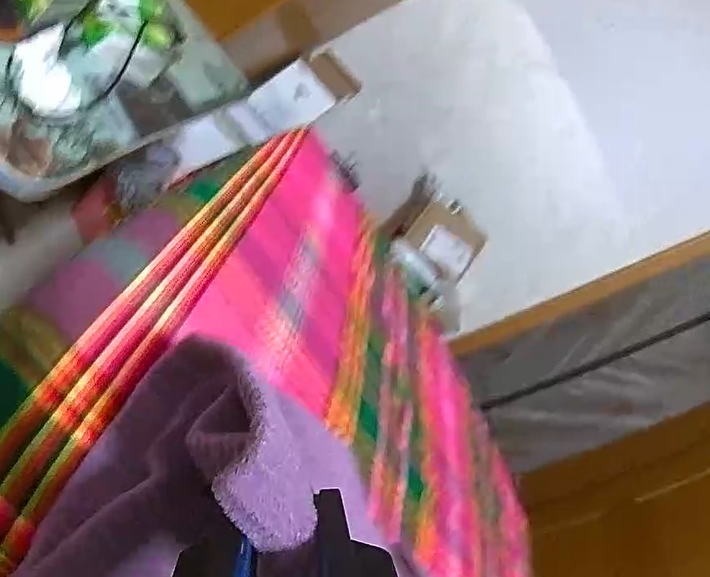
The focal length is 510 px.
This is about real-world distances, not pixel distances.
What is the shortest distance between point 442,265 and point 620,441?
1.27 metres

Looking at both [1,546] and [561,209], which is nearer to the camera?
[1,546]

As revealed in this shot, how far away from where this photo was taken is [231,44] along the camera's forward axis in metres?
0.84

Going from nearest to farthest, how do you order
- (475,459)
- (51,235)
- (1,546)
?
(1,546) < (475,459) < (51,235)

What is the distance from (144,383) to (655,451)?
2068 mm

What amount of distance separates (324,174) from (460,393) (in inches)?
13.55

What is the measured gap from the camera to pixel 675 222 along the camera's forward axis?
1288 mm

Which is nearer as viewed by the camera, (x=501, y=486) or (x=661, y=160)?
(x=501, y=486)

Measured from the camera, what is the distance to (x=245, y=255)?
0.31 m

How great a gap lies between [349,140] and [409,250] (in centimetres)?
37.2

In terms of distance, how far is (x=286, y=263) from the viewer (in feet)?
1.19

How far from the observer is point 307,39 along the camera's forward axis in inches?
44.57

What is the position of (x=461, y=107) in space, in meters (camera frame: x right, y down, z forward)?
(0.301, -0.501, 1.306)

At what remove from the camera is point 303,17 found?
0.92m

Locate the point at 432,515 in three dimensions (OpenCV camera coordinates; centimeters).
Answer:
(7.2, 19.5, 40.4)

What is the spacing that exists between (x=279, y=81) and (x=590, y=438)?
1795 mm

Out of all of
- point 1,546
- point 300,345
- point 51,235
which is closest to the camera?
point 1,546

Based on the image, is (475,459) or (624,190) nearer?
(475,459)

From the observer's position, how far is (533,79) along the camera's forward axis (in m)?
1.24

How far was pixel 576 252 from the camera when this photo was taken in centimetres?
138.8

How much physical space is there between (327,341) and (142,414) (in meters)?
0.20

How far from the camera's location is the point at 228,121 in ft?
3.82

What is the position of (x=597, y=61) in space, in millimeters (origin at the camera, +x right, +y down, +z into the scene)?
(679, -645, 1177)
